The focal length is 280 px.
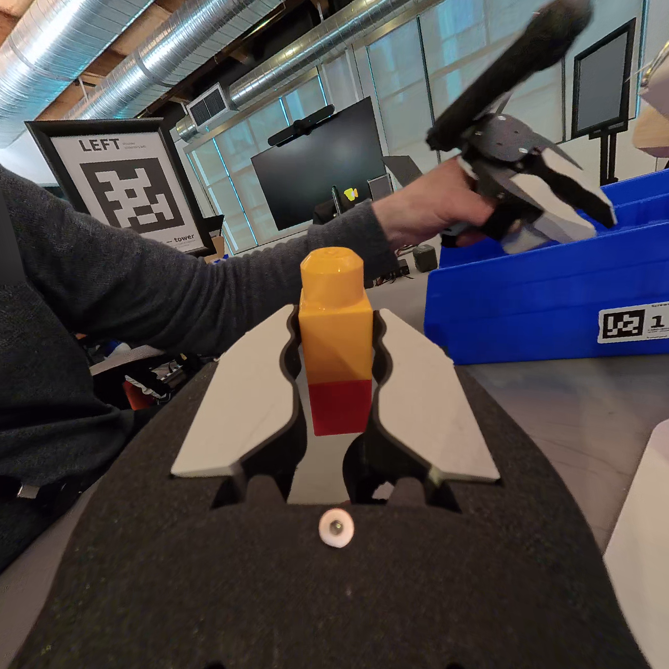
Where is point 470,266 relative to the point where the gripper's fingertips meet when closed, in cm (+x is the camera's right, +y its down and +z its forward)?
(10.5, -4.3, 7.6)

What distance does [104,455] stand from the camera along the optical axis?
0.325 metres

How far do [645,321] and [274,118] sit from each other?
582.3cm

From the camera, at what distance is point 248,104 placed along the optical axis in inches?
166.70

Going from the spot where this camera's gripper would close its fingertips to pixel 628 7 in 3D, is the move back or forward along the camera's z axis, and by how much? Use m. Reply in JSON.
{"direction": "forward", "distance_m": 2.940}

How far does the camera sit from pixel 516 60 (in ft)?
0.664

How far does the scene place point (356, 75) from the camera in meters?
3.951

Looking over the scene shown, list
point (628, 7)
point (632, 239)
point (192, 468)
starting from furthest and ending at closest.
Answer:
point (628, 7) > point (632, 239) > point (192, 468)

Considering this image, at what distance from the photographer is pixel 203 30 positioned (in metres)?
2.635

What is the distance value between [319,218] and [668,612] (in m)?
2.415

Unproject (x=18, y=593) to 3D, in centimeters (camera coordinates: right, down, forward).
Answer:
(-22.8, 18.7, 20.3)

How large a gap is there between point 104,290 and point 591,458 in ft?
1.459

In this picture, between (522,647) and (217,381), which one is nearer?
(522,647)

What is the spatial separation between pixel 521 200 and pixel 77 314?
458 mm

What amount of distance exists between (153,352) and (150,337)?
0.136 m

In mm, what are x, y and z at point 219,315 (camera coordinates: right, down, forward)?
(-158, -26, 386)

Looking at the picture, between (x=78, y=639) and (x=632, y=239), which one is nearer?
(x=78, y=639)

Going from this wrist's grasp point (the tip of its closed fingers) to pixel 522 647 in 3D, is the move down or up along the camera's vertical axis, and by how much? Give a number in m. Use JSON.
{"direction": "down", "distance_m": 0.053}

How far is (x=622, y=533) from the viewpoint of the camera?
12.7 cm

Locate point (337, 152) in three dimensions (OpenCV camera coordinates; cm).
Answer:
(3.5, -215.3, 332.6)

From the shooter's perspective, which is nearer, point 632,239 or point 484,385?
point 632,239

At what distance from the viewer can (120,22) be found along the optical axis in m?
2.338

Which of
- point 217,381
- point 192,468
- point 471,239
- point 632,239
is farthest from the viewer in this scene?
point 471,239

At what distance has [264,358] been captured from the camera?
0.308ft

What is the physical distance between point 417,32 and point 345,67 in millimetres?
999

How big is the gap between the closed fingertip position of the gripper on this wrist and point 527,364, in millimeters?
204

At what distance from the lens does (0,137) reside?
10.320ft
